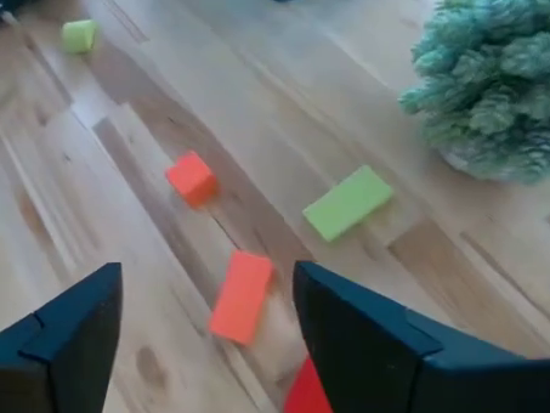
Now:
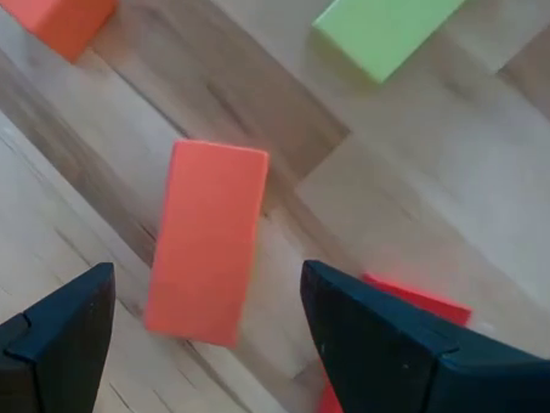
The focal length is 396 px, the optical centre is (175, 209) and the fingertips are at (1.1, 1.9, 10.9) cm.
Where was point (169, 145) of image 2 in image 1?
[230, 252]
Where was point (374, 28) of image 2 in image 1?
[327, 218]
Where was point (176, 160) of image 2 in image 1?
[233, 260]
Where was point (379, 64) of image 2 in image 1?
[327, 234]
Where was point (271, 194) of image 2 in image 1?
[275, 284]
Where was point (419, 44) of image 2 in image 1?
[348, 226]
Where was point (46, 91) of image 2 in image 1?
[178, 219]
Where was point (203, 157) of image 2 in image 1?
[245, 260]
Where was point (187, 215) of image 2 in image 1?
[234, 282]
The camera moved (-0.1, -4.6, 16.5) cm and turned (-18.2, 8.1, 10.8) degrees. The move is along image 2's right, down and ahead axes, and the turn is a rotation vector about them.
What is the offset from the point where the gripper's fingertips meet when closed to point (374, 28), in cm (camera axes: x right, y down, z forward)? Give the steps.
In image 1: (327, 218)
Lens distortion: small
Without the rotation = (327, 218) rotated by (18.2, -8.1, -10.8) degrees = (259, 67)
Disparity in x = 259 - 374 = -115 px
Pixels from centre = 259 - 175 = 84 px
Depth = (focal length × move right - pixels from centre × move ahead) / disparity = (396 × (-0.1) - 84 × 16.5) / (-115) = (-39.6 - 1386) / (-115) = -1425.6 / (-115) = 12.4 cm
Right of the camera = (x - centre x) × depth / focal length = (374 - 175) × 12.4 / 396 = 6.2 cm
Down from the camera = (y - centre y) × depth / focal length = (28 - 209) × 12.4 / 396 = -5.7 cm
From the fingertips = (right, down, depth) - fingertips = (6.2, -5.7, 12.4) - (1.1, 1.9, 10.9) = (5.1, -7.6, 1.5) cm
Between the fingers? no
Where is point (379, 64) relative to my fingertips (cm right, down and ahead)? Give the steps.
In image 1: (327, 234)
Lens distortion: small
Without the rotation = (327, 234) rotated by (18.2, -8.1, -10.8) degrees = (260, 84)
Disparity in x = 260 - 379 = -119 px
Pixels from centre = 260 - 175 = 85 px
Depth = (focal length × move right - pixels from centre × move ahead) / disparity = (396 × (-0.1) - 85 × 16.5) / (-119) = (-39.6 - 1402.5) / (-119) = -1442.1 / (-119) = 12.1 cm
Right of the camera = (x - centre x) × depth / focal length = (379 - 175) × 12.1 / 396 = 6.2 cm
Down from the camera = (y - centre y) × depth / focal length = (64 - 209) × 12.1 / 396 = -4.4 cm
From the fingertips = (right, down, depth) - fingertips = (6.2, -4.4, 12.1) - (1.1, 1.9, 10.9) = (5.1, -6.3, 1.2) cm
Between the fingers? no
